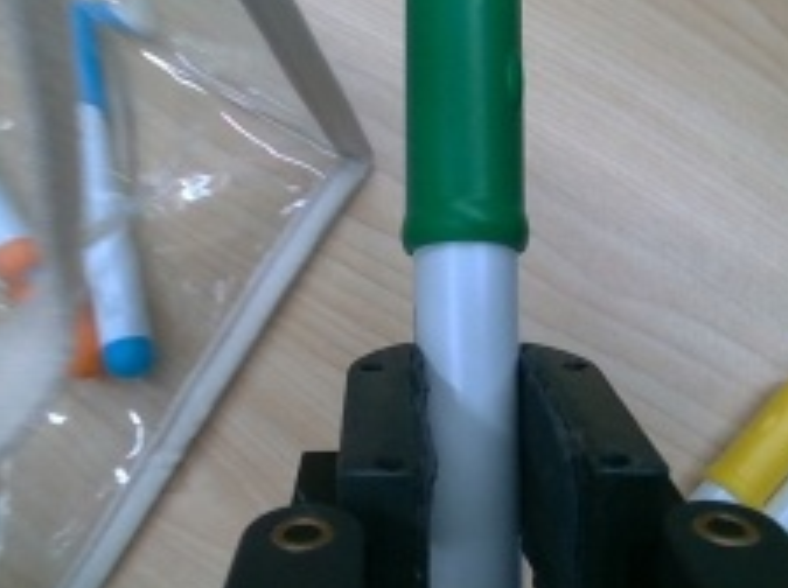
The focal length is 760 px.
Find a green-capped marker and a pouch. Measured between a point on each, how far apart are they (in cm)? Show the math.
Green-capped marker: pixel (467, 145), depth ≈ 10.8 cm
Pouch: pixel (190, 369), depth ≈ 23.5 cm
Difference across the image ≈ 8.2 cm
Depth difference = 23.5 - 10.8 = 12.7 cm
Distance = √(difference across the image² + depth difference²) = √(8.2² + 12.7²) = 15.1 cm
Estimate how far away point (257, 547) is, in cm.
6.9
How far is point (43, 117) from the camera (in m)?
0.256
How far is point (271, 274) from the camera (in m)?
0.234
